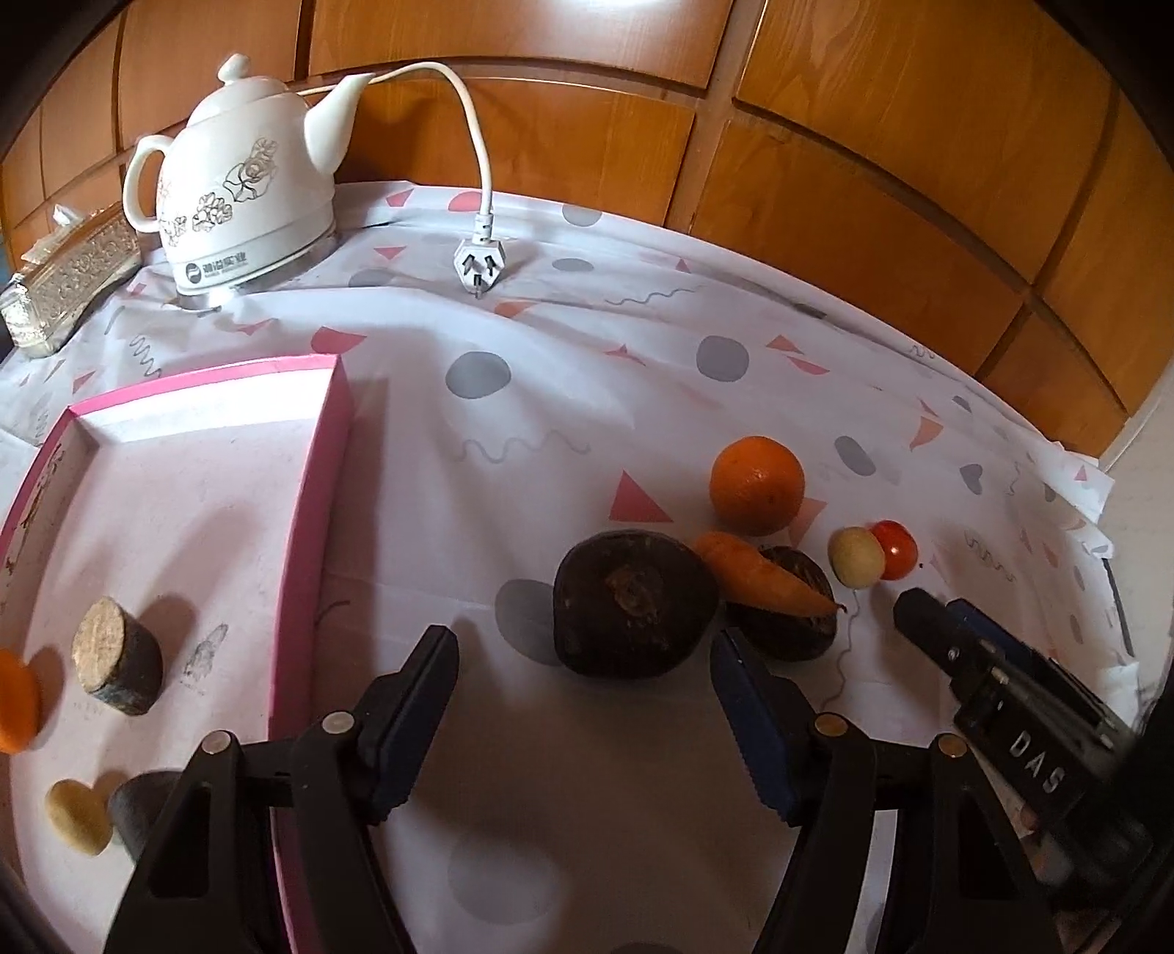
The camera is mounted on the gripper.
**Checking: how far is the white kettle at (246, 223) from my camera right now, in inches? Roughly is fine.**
7 in

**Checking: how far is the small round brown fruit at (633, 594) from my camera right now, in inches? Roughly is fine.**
5 in

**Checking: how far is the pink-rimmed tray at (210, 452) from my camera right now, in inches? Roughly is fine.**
6 in

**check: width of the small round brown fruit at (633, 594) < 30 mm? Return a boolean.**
false

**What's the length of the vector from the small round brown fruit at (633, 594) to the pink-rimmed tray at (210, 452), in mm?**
184 mm

